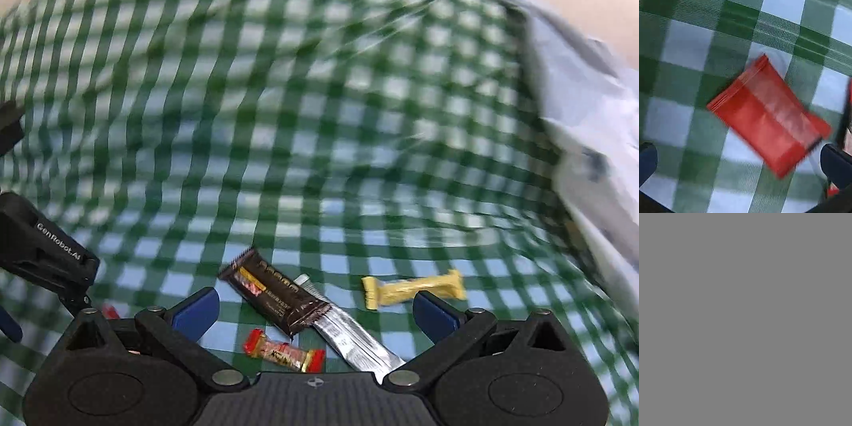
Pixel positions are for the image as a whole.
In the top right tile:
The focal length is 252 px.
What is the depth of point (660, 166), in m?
0.180
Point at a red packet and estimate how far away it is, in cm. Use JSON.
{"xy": [767, 121], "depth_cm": 18.8}
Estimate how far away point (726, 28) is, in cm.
18.6
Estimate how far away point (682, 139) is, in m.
0.183
